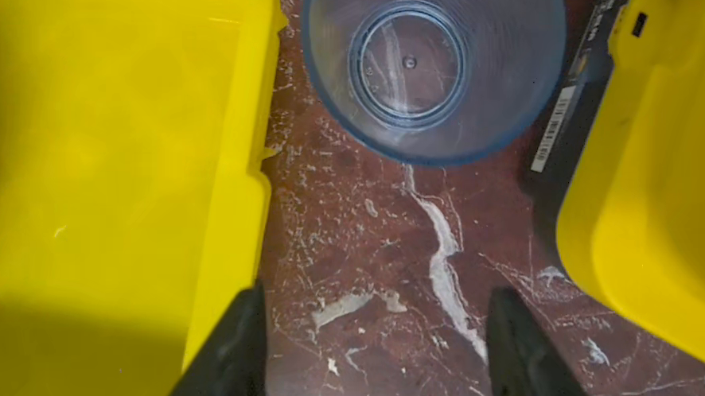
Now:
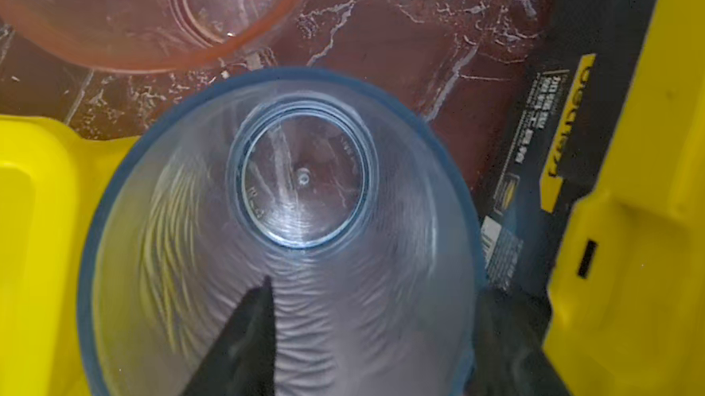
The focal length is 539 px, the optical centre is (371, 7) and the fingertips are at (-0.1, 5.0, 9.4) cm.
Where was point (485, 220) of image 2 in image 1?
[563, 90]
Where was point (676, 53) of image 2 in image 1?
out of view
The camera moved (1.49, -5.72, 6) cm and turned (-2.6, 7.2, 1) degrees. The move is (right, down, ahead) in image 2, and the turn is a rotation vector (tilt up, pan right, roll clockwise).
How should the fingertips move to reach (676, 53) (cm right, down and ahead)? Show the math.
Same point in image 1: out of view, so can't triangulate
Depth ~ 12.2 cm
Right of the camera = (x - centre x) * depth / focal length = (676 - 371) * 12.2 / 539 = 6.9 cm
Down from the camera = (y - centre y) * depth / focal length = (53 - 7) * 12.2 / 539 = 1.0 cm
Offset = (right, down, depth) - fingertips = (6.9, 1.0, 12.2) - (-0.1, 5.0, 9.4) = (7.0, -4.0, 2.8) cm
Between the fingers? no
